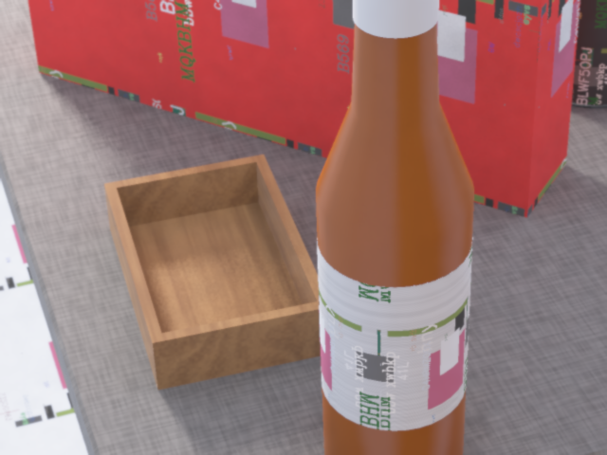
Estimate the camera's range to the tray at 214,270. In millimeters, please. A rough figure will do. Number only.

793

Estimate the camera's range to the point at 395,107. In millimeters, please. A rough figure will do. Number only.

573

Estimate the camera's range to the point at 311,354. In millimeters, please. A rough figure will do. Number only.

744

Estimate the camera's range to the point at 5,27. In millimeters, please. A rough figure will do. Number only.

987

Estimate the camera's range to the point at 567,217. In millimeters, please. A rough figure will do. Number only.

822

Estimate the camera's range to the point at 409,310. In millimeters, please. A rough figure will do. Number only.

612

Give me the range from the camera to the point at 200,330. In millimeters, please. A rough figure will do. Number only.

720

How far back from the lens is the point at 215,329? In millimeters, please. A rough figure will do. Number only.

720

